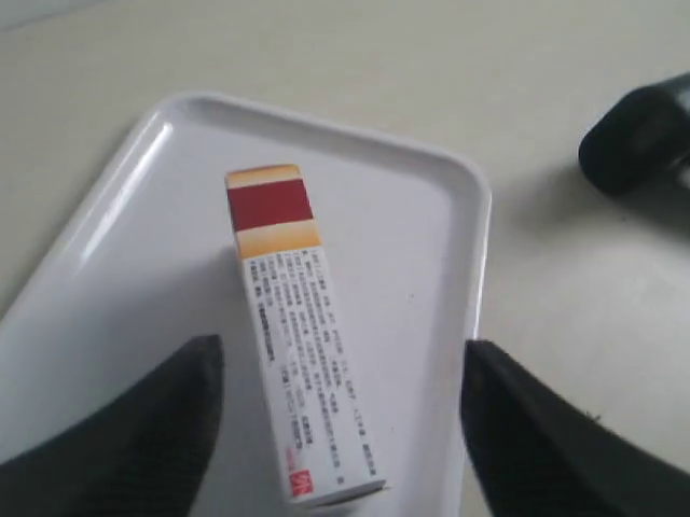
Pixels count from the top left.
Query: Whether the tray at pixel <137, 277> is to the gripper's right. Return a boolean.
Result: False
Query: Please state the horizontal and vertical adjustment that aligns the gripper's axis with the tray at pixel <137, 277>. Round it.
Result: Left 10 cm / down 4 cm
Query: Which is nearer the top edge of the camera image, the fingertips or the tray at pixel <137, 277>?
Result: The tray at pixel <137, 277>
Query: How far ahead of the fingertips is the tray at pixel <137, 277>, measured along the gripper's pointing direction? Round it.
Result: 13 cm
